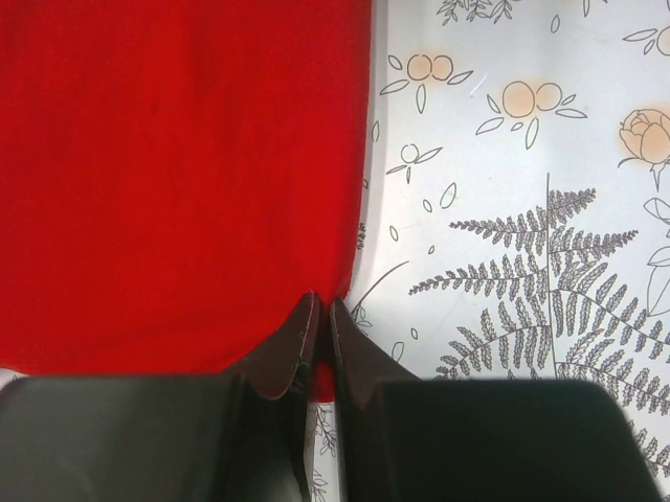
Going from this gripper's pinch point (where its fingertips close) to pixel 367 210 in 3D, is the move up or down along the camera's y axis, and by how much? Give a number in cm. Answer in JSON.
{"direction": "up", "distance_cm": 3.4}

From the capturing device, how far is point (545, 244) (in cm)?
14.2

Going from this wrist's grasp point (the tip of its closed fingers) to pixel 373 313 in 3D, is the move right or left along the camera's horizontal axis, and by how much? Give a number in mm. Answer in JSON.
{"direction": "right", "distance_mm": 19}

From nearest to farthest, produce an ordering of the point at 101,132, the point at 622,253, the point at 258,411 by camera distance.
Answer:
1. the point at 258,411
2. the point at 622,253
3. the point at 101,132

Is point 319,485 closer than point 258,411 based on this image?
No

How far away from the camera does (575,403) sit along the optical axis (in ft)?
0.105

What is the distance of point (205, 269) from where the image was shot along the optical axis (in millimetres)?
153

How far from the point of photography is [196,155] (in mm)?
153

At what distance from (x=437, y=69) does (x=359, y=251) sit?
0.235 ft

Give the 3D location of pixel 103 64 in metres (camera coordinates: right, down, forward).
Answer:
(-0.087, -0.074, 0.158)

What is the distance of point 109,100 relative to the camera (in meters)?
0.158

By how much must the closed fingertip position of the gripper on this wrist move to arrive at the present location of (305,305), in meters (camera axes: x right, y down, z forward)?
(-0.005, -0.002, -0.019)

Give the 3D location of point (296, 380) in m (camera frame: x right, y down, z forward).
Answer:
(-0.006, 0.026, 0.083)

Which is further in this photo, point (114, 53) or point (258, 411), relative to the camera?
point (114, 53)

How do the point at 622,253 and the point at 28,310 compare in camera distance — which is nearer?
the point at 622,253

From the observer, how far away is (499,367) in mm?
145

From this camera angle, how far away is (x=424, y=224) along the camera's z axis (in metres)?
0.149

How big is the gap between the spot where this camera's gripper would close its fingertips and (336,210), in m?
0.034

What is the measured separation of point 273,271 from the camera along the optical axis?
0.490 ft

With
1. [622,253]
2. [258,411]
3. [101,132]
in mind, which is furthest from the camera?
[101,132]

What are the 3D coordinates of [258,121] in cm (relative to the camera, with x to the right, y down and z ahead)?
(-2.5, -4.9, 15.0)

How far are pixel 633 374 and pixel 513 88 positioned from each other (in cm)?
10.7

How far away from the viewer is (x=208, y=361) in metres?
0.154

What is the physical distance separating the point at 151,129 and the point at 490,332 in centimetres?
14.6

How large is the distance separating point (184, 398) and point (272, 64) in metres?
0.141

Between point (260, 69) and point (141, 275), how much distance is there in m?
0.089

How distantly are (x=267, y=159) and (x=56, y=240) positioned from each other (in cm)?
9.3
